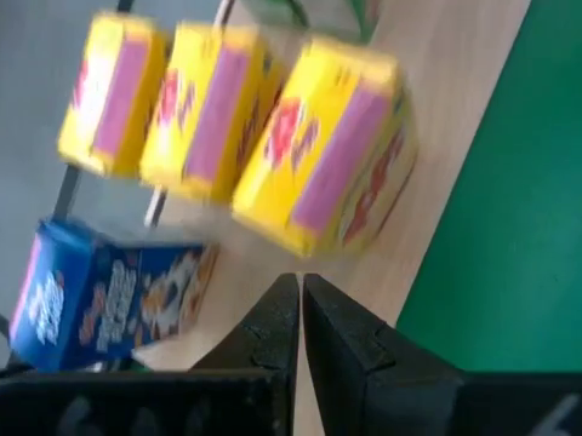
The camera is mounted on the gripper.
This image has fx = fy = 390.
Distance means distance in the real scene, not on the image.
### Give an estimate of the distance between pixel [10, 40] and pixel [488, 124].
2.073 m

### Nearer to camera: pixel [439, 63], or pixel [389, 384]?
pixel [389, 384]

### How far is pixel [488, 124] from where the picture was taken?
0.278 m

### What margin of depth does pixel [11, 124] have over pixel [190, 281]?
1.345 m

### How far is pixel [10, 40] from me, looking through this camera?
1.648 m

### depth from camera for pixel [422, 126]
0.252 m

